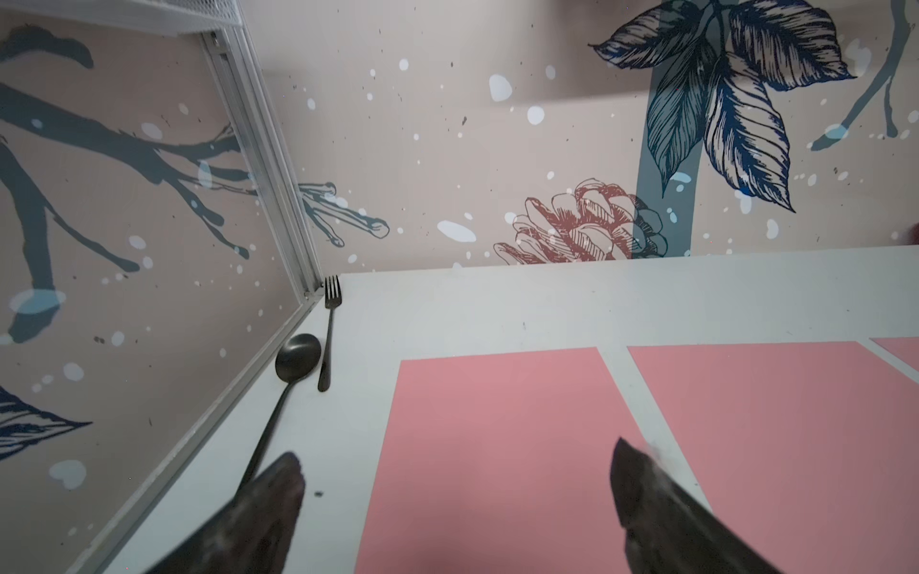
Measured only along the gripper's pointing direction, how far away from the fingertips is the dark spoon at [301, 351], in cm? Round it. 22 cm
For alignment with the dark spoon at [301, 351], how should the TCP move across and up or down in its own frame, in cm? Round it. left by 17 cm; down by 14 cm
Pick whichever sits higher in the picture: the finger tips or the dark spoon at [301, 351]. the dark spoon at [301, 351]
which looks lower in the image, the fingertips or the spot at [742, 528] the spot at [742, 528]
